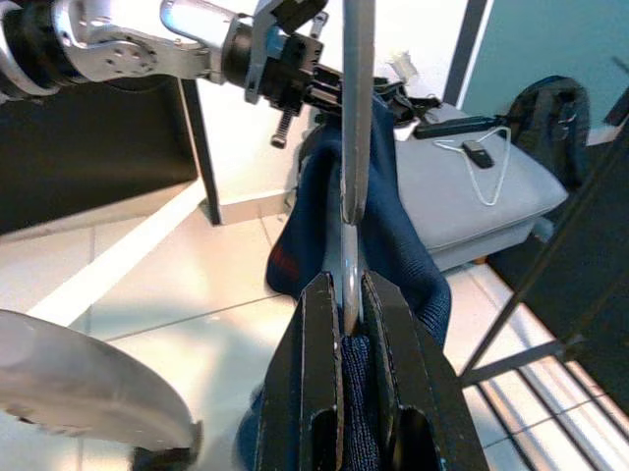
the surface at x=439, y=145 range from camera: 41.1 in
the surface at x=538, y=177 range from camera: 38.5 in
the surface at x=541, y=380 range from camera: 36.9 in
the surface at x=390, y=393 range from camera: 2.6 in
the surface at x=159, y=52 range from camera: 11.0 in
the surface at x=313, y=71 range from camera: 11.5 in
